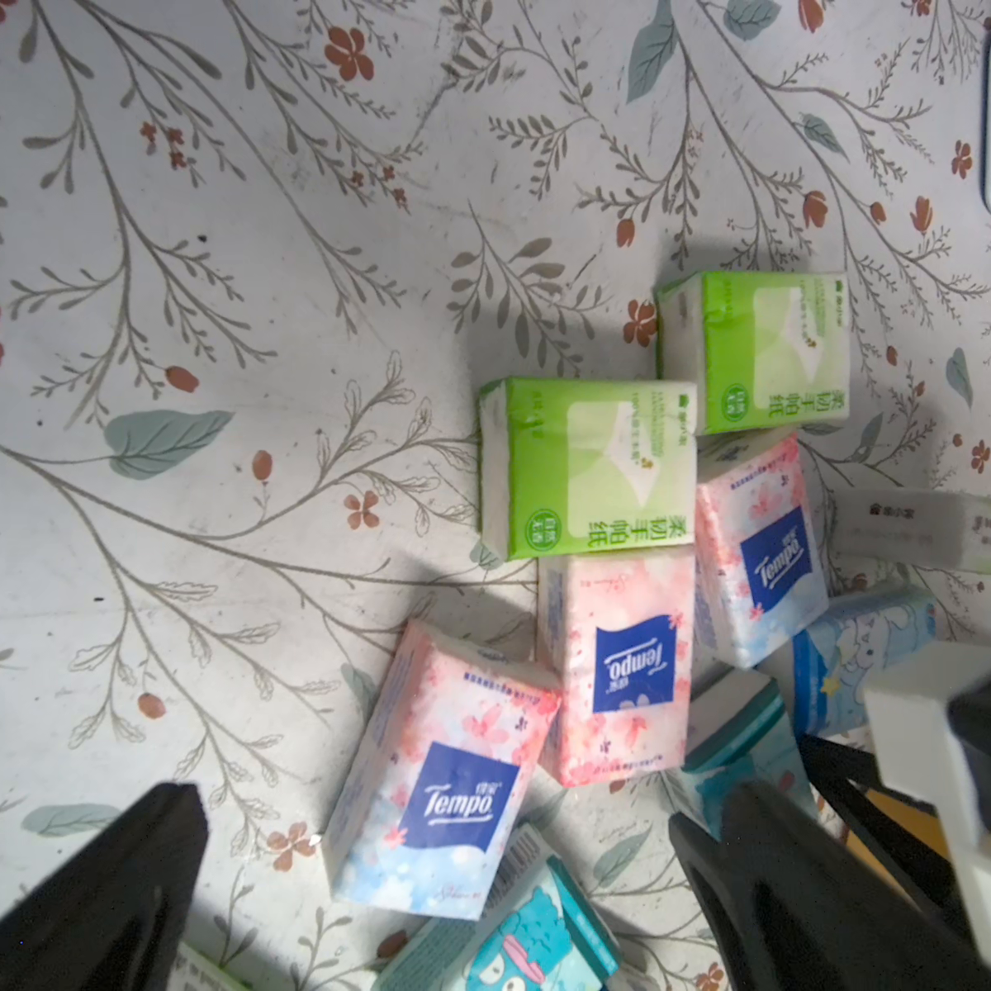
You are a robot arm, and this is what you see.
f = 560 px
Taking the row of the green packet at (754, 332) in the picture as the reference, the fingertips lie below it.
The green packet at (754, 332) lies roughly 0.179 m from the fingertips.
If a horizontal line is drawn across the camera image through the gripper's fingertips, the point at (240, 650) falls above it.
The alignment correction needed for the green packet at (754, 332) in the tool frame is 0.106 m right and 0.048 m up.
